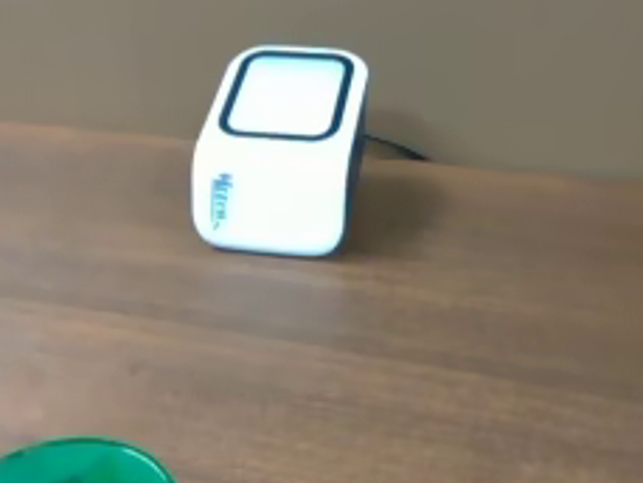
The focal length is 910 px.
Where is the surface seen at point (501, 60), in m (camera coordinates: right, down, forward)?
(0.119, -0.120, 0.596)

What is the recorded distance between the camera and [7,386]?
0.42 metres

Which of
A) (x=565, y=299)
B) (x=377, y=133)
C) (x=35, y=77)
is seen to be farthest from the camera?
(x=35, y=77)

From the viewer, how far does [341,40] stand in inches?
24.38

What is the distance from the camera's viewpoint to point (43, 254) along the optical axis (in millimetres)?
535

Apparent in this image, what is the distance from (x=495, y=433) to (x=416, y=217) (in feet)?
0.66

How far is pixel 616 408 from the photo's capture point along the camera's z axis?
40.8cm

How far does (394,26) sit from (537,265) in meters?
0.19

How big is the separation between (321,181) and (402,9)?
161 mm

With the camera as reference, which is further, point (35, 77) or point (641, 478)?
point (35, 77)

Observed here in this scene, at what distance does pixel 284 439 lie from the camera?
1.288ft

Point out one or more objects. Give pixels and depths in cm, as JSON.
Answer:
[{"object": "scanner", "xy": [282, 153], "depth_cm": 51.0}]

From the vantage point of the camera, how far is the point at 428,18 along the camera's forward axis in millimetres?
595

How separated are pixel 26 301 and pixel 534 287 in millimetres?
272

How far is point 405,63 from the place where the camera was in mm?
615

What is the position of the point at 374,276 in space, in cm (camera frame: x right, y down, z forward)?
(3.0, 1.9, 50.9)

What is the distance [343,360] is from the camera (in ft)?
1.45

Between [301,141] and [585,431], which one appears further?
[301,141]
